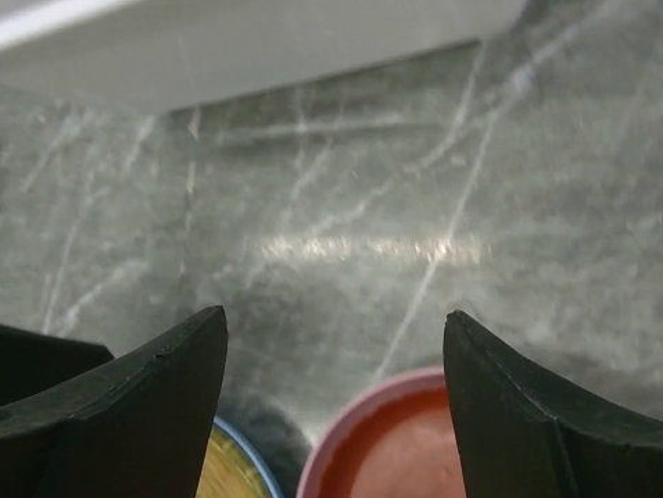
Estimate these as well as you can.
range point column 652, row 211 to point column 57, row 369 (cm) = 34.6
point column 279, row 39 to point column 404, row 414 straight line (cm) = 20.5
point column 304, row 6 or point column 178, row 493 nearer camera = point column 178, row 493
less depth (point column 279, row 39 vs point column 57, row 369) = point column 279, row 39
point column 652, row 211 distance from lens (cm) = 26.9
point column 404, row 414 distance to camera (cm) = 29.1
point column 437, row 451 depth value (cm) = 28.2
